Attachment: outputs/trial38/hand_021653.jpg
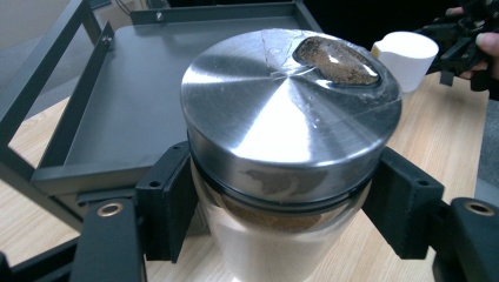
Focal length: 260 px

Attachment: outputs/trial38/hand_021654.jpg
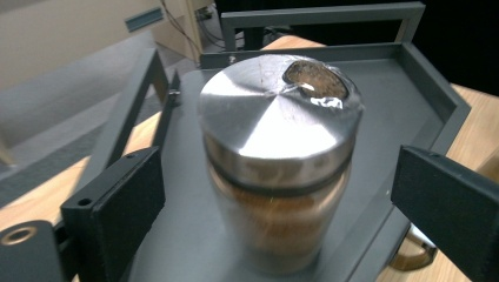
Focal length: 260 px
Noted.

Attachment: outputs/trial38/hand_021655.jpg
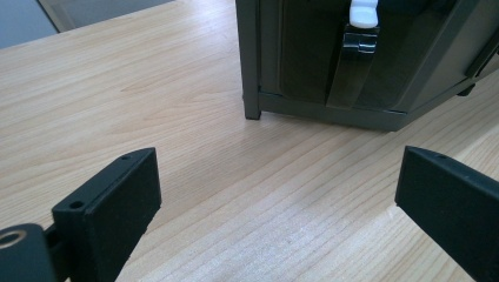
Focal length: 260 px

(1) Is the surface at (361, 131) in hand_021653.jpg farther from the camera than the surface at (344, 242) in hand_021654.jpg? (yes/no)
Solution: No.
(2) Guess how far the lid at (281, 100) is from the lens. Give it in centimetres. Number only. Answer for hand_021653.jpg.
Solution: 6.1
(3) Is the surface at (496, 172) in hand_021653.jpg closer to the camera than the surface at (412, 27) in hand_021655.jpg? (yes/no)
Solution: No.
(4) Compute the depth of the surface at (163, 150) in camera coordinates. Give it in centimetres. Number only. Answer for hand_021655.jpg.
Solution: 19.7
